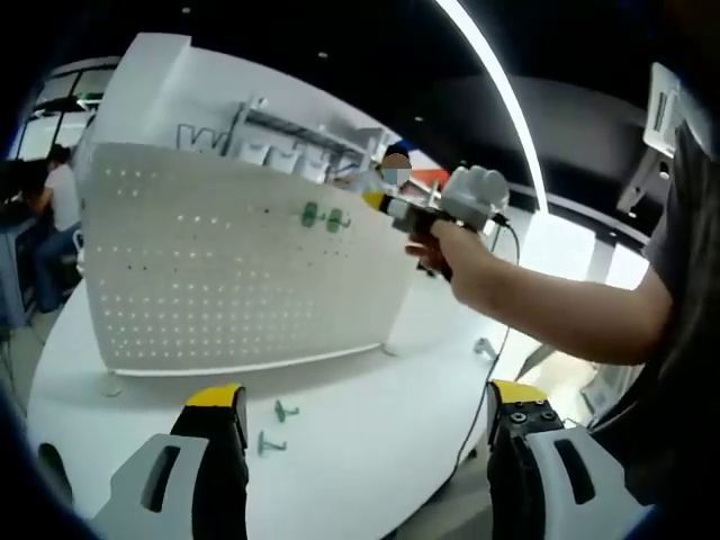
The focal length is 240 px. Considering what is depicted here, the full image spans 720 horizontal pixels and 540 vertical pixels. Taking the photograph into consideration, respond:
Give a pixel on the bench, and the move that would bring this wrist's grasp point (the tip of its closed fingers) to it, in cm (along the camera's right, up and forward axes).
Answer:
[360,426], offset (-0.3, -22.2, 24.3)

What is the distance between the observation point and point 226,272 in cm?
32.5

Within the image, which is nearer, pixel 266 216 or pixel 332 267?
pixel 266 216

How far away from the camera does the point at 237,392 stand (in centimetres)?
9.3

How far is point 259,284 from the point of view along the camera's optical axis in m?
0.370

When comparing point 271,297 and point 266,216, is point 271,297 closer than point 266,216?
No

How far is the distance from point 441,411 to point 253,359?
0.417 metres

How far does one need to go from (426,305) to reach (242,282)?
101.5 cm

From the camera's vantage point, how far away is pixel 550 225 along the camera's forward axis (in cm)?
427.9

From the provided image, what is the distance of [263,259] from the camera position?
0.359 metres

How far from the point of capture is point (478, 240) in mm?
243

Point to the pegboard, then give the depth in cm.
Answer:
(236, 263), 33.2 cm

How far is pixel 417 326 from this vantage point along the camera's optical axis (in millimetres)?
899

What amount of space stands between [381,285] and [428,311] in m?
0.622

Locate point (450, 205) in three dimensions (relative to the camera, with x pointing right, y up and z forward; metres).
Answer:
(0.102, 0.081, 0.259)

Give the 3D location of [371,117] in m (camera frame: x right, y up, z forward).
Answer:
(0.125, 2.372, 3.051)

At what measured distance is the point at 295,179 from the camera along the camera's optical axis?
34.0 cm

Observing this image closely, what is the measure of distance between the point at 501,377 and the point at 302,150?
297.8 centimetres

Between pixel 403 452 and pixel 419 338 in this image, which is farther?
pixel 419 338
